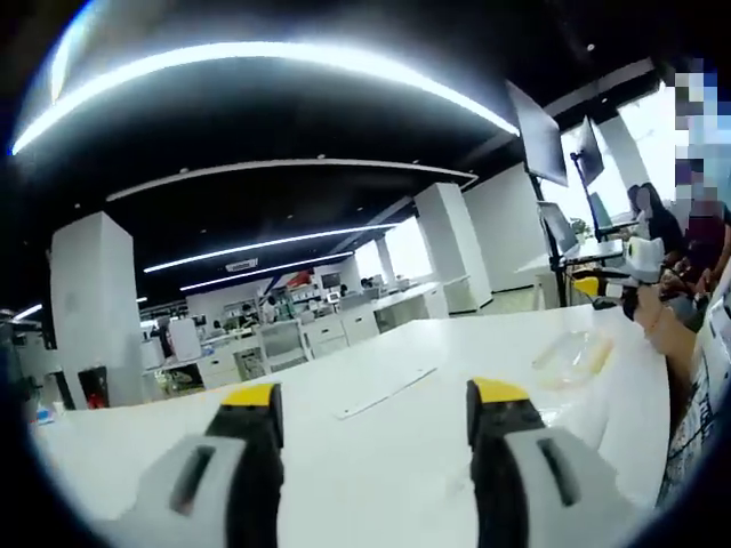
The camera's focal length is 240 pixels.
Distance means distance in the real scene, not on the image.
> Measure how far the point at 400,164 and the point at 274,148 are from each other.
1.93 m
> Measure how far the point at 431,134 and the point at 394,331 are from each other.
2.95 m
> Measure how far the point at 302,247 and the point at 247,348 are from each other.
3.55 m
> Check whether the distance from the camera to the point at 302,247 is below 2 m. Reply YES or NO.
NO
